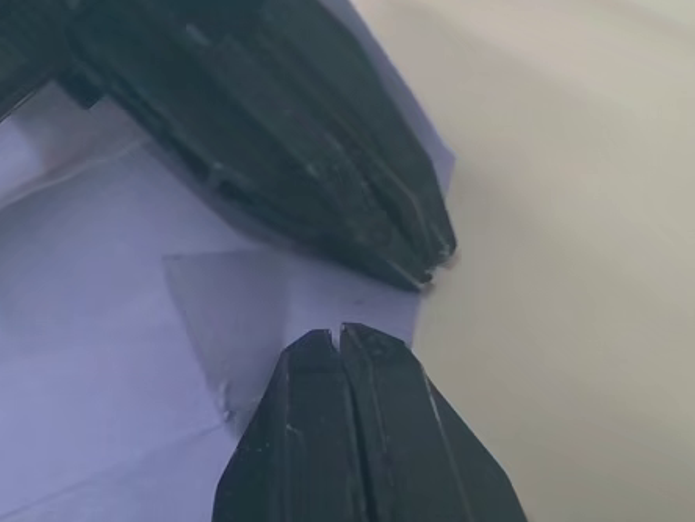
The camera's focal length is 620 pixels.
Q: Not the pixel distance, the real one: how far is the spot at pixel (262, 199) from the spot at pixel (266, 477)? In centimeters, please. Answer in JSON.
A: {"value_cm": 5.0}
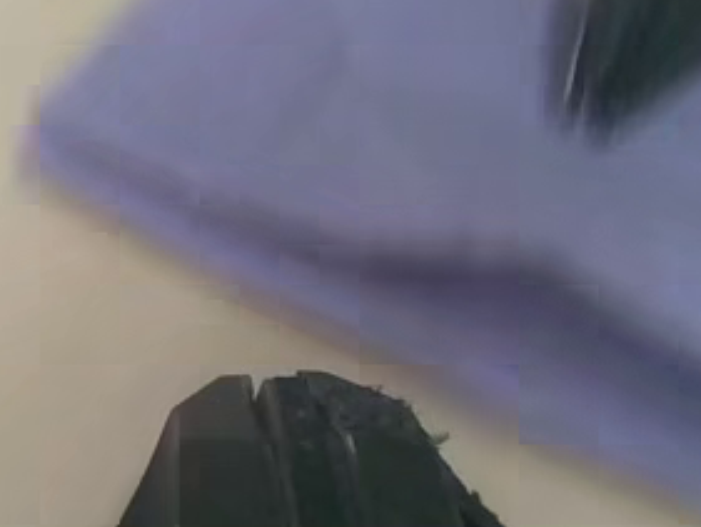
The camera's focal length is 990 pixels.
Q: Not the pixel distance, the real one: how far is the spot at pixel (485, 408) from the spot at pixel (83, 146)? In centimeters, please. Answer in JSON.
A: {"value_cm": 6.1}
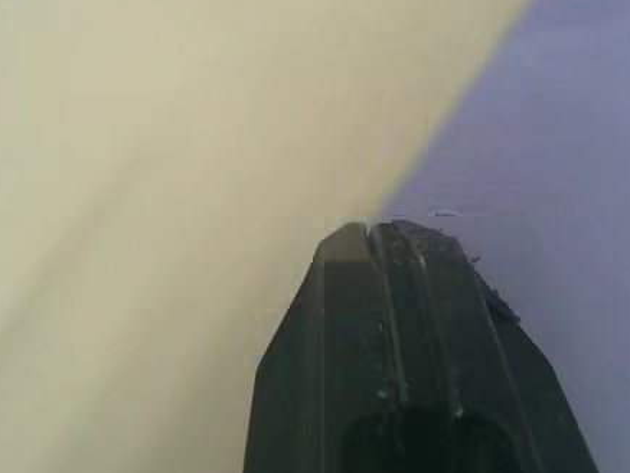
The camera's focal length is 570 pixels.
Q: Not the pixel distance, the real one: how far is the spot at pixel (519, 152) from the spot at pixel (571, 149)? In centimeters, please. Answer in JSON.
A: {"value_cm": 1.0}
